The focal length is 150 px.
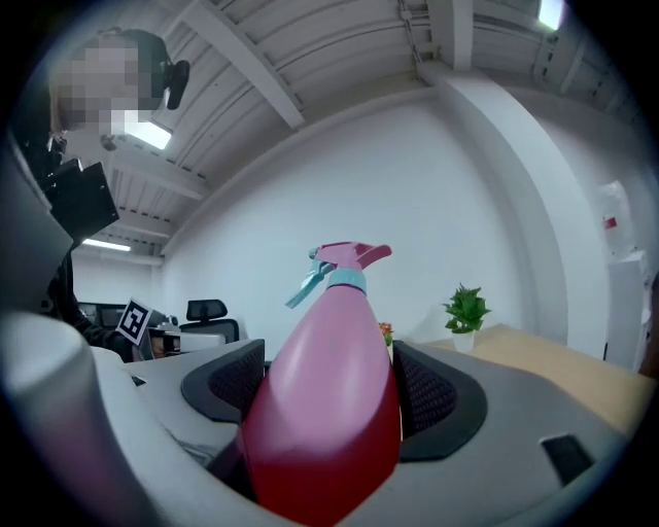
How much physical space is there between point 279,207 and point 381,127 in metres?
1.700

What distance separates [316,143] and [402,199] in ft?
4.850

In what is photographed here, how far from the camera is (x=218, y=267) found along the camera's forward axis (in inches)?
94.62

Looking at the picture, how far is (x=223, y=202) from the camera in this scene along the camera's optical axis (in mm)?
2559

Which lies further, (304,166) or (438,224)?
(304,166)

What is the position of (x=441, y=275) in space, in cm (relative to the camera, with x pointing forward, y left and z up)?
(109.1, -92.4, -8.2)

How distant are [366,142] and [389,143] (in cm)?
29.0

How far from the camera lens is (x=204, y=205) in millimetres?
2791

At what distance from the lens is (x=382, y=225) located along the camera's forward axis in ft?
4.592

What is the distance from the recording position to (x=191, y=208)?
304.1 centimetres

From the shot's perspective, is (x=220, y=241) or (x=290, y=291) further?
(x=220, y=241)

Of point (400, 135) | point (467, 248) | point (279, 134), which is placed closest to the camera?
point (467, 248)

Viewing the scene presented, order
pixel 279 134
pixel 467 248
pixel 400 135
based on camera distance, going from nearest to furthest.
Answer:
1. pixel 467 248
2. pixel 400 135
3. pixel 279 134

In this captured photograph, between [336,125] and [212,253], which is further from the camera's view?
[212,253]

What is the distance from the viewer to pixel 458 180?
1.136 metres

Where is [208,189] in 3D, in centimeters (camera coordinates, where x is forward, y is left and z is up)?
(273.0, 256.4, 164.1)

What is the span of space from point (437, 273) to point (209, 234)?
3625mm

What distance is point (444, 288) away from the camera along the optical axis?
3.460 feet

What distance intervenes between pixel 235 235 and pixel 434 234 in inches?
104.18

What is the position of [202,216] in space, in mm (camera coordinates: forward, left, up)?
(2884, 2784, 1091)

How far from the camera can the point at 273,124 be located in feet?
6.899

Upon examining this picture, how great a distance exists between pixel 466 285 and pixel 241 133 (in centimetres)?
382.7

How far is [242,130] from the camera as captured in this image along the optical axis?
6.724ft
